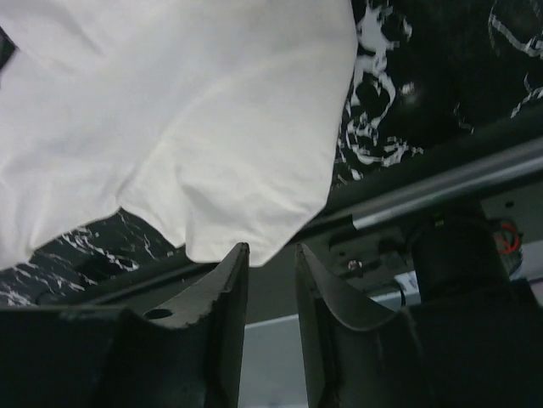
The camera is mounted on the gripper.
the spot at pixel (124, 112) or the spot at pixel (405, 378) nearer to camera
Going with the spot at pixel (405, 378).

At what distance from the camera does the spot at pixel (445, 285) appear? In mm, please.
Estimated at 243 mm.

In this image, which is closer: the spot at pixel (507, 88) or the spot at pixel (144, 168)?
The spot at pixel (507, 88), by the look of it.

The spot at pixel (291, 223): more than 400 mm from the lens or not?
no

